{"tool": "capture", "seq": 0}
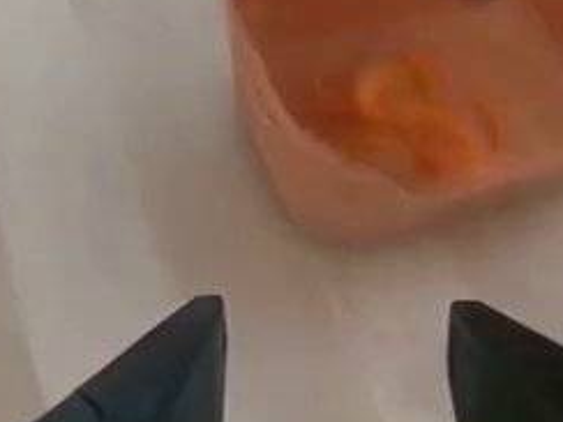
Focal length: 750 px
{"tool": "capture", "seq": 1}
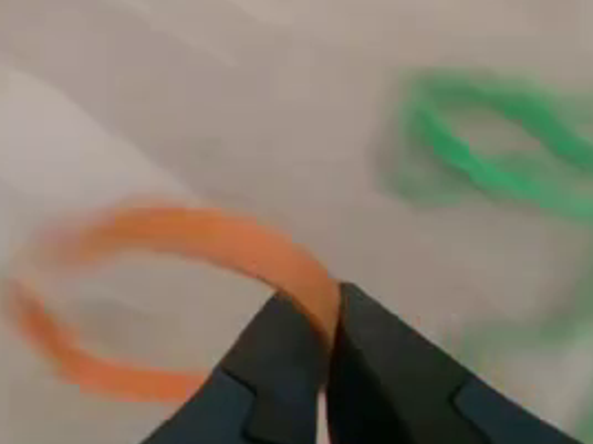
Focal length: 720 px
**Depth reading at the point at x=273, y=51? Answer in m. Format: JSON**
{"answer_m": 0.191}

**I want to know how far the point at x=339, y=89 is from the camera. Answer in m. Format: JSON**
{"answer_m": 0.194}

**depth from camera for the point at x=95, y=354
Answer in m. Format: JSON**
{"answer_m": 0.186}

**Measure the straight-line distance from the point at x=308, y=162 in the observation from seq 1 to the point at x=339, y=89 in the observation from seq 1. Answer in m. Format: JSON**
{"answer_m": 0.022}

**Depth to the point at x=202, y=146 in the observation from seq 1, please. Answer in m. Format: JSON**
{"answer_m": 0.189}

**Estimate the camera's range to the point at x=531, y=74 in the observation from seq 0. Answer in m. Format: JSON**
{"answer_m": 0.303}

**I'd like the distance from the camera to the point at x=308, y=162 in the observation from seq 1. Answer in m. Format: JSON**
{"answer_m": 0.193}

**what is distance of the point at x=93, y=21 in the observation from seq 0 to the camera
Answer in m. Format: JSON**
{"answer_m": 0.292}

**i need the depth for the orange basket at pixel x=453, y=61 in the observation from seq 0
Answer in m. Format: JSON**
{"answer_m": 0.301}

